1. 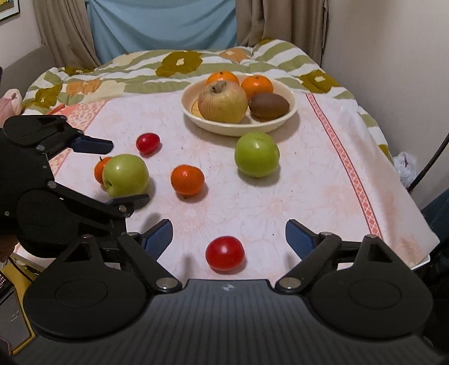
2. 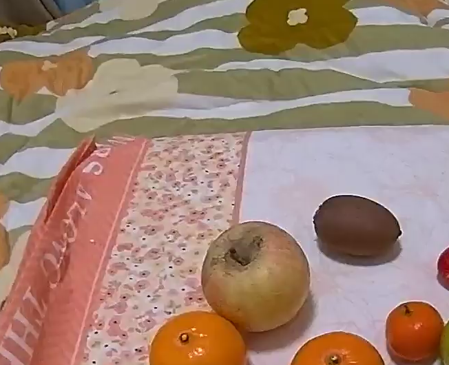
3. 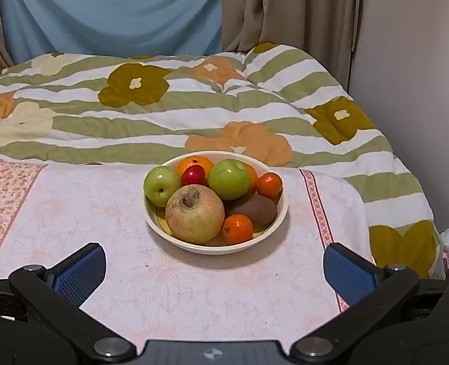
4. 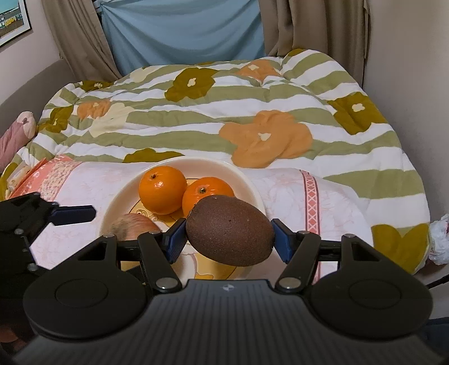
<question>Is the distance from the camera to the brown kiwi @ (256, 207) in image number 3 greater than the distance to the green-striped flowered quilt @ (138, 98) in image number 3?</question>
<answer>no</answer>
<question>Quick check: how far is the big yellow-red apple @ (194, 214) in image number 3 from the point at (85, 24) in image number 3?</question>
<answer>Approximately 59.0 in.</answer>
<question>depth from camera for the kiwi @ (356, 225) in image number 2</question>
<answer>Looks like 14.4 in.</answer>
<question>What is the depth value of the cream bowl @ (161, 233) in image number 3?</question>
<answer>About 16.1 in from the camera.</answer>
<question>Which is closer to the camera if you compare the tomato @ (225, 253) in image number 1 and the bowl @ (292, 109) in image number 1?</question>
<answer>The tomato is nearer the lens.</answer>
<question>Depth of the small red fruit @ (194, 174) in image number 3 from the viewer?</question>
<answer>It's about 17.7 in away.</answer>
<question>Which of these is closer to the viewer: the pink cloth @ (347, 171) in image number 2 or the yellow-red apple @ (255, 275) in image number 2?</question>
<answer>The yellow-red apple is the nearer one.</answer>
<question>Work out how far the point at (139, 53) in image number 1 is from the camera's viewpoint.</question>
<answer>Depth: 42.9 in.</answer>
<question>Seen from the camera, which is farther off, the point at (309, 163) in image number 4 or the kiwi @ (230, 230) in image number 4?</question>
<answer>The more distant is the point at (309, 163) in image number 4.</answer>
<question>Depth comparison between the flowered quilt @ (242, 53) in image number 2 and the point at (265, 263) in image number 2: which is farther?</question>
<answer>The farther one is the flowered quilt @ (242, 53) in image number 2.</answer>
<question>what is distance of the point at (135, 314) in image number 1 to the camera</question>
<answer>It's 1.5 in away.</answer>
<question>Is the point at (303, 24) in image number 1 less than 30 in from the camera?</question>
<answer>no</answer>
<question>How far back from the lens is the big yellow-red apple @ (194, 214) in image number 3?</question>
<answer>Looks like 15.6 in.</answer>
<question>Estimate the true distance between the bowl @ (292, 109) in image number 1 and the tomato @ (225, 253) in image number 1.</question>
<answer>roughly 9.1 in</answer>
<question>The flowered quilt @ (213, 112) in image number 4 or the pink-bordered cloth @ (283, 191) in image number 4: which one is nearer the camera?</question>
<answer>I'd say the pink-bordered cloth.</answer>
